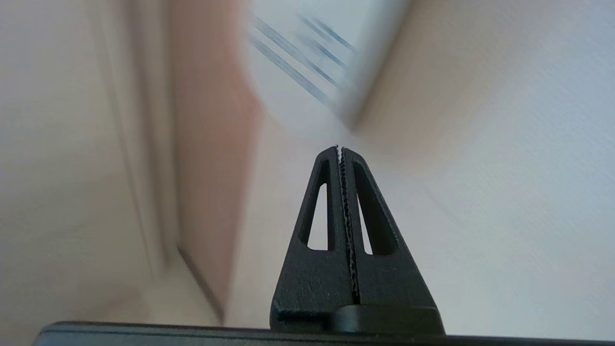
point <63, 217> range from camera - 56.2 cm.
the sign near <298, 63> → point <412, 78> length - 6.8 cm.
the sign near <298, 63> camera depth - 18.4 cm.
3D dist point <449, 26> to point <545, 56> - 3.9 cm.
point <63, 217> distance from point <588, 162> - 72.0 cm.
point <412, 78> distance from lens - 15.3 cm.
